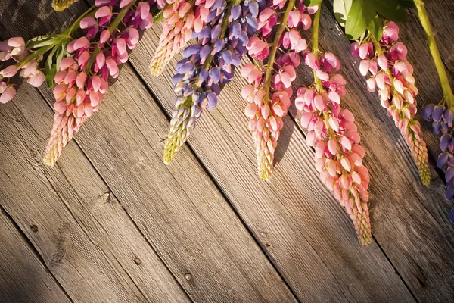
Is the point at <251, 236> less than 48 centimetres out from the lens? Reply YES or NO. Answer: NO
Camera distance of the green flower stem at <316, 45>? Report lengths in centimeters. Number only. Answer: 78.3
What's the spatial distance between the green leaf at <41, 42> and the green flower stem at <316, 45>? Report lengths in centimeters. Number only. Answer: 31.4
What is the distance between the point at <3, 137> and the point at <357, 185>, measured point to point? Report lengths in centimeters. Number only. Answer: 43.0
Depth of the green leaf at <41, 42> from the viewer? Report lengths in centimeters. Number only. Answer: 80.4
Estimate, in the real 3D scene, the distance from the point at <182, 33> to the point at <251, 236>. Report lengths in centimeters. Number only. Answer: 26.9
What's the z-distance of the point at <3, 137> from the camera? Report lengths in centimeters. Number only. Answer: 85.9
